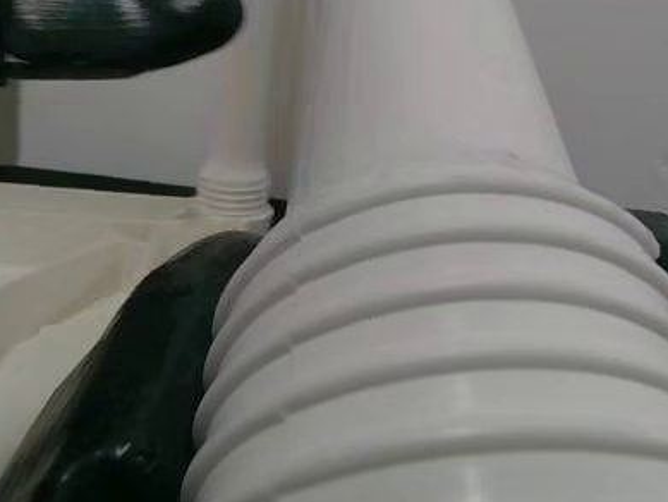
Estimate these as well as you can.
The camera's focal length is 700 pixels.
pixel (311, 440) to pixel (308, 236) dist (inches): 0.7
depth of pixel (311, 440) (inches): 2.4
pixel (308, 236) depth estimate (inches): 2.5
